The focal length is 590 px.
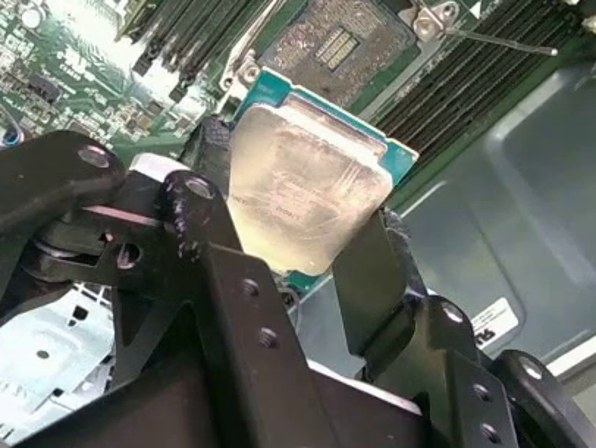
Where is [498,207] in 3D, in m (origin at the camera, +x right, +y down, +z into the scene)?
(0.092, -0.007, 0.277)

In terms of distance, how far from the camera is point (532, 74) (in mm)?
296

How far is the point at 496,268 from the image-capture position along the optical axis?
0.256 m

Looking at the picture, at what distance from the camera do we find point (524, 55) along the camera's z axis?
0.289 meters

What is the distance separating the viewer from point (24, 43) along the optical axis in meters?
0.272

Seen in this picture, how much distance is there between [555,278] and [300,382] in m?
0.184

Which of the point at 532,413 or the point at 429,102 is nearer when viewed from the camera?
the point at 532,413

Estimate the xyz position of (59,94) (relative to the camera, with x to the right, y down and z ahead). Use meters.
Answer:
(-0.121, -0.066, 0.287)

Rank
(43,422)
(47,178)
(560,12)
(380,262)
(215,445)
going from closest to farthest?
(215,445) < (47,178) < (380,262) < (560,12) < (43,422)

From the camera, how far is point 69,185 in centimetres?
9.2

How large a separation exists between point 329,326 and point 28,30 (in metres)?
0.216

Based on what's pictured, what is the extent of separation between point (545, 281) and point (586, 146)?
0.069m

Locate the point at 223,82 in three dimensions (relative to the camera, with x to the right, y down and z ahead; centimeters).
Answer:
(-3.7, -7.0, 28.9)

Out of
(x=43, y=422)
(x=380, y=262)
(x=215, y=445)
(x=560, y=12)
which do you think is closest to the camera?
(x=215, y=445)

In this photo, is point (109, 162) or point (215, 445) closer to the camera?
point (215, 445)

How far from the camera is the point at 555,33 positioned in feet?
0.928

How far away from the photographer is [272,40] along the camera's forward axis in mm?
277

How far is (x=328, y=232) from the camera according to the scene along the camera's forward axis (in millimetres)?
155

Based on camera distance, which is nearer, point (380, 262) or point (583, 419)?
point (583, 419)

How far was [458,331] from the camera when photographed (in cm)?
11.7

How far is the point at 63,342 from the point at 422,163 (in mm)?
205

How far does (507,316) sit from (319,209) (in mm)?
122
